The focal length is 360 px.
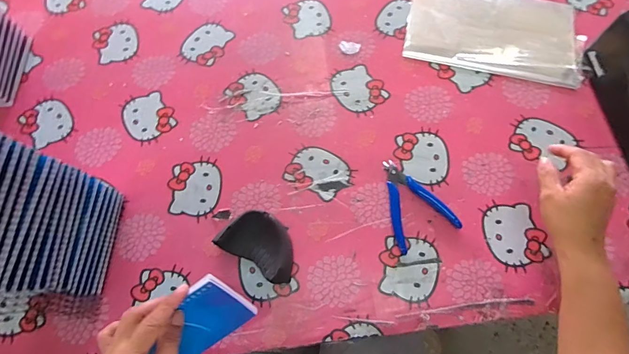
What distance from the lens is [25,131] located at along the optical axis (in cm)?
53.6

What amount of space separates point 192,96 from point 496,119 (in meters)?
0.454

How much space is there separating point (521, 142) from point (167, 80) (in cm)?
53.7

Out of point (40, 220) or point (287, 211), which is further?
point (287, 211)

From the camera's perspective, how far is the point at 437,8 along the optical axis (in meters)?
0.586

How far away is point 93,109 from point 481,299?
610 millimetres

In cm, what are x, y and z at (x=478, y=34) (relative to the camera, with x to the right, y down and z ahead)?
(26.1, -22.7, 56.7)

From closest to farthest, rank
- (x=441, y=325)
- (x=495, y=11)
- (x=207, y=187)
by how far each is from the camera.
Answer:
(x=441, y=325) < (x=207, y=187) < (x=495, y=11)

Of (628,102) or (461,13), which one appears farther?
(461,13)

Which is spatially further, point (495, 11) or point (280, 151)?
point (495, 11)

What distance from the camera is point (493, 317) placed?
1.396 feet

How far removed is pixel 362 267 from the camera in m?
0.456

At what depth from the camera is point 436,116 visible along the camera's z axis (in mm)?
519

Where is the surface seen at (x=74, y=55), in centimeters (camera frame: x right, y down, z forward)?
(-39.4, -19.9, 58.2)

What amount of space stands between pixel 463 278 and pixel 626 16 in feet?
1.313

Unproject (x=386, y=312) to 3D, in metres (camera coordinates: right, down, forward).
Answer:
(0.088, 0.165, 0.436)

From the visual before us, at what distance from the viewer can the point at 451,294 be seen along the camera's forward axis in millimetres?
438

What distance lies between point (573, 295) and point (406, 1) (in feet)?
1.604

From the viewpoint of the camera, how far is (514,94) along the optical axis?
1.739 ft

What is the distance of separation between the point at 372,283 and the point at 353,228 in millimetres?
72

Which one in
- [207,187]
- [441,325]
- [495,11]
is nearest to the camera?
[441,325]

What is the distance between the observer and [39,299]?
1.472 ft

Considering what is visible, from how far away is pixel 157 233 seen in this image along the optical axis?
0.480 m
